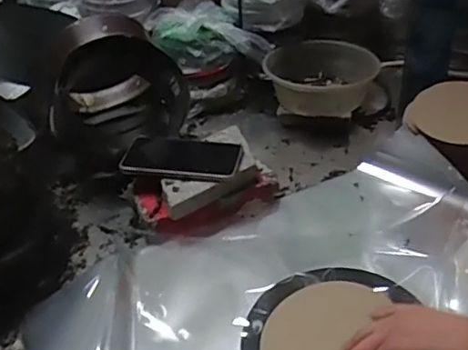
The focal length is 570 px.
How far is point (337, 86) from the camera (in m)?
0.965
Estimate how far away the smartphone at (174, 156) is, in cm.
80.4
